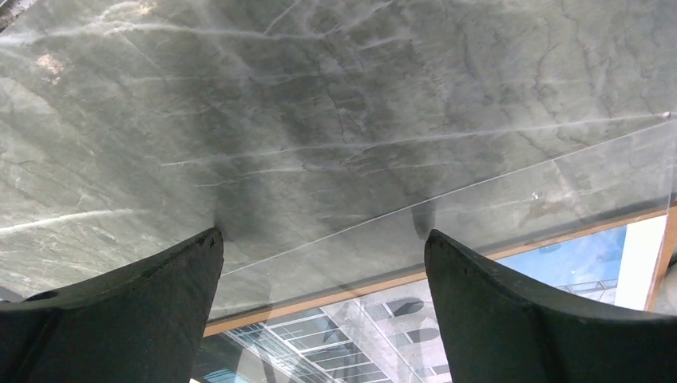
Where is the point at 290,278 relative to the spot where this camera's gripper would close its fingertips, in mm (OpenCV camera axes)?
(-17, 25, 23)

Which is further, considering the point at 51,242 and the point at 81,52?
the point at 51,242

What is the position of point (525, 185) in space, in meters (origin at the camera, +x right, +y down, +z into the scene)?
(0.075, -0.003, 0.136)

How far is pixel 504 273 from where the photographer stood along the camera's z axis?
3.72 inches

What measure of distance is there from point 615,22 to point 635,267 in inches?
5.29

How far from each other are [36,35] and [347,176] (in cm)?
10.2

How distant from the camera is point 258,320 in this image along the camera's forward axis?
198 mm

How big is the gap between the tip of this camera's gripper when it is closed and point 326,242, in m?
0.008

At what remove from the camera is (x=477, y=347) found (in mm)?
92

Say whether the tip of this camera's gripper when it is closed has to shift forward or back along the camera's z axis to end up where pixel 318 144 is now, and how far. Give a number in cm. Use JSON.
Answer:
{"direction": "back", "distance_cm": 2.8}

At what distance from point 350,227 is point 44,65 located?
4.59 inches

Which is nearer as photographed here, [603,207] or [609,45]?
[609,45]

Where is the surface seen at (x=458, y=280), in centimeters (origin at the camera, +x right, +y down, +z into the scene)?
(3.8, 2.7, 10.7)

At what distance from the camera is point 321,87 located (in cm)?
10.7

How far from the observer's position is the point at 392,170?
0.129m

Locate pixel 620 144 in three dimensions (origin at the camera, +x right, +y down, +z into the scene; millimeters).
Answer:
(103, -18, 124)

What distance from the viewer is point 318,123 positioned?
0.116 meters

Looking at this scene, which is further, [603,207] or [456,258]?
[603,207]

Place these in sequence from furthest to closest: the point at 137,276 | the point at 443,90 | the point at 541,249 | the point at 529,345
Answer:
the point at 541,249
the point at 443,90
the point at 137,276
the point at 529,345

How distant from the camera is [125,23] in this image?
0.093 metres

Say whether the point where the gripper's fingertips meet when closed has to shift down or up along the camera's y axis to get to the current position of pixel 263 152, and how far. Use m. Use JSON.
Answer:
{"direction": "up", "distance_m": 0.032}

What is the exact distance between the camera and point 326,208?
14.2cm

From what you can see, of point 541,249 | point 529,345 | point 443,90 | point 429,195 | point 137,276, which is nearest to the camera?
point 529,345

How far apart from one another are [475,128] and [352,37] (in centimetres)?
5.3

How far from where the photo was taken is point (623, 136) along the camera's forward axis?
122 millimetres

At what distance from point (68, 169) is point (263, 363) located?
0.568 ft

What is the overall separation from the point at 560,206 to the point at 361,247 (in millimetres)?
87
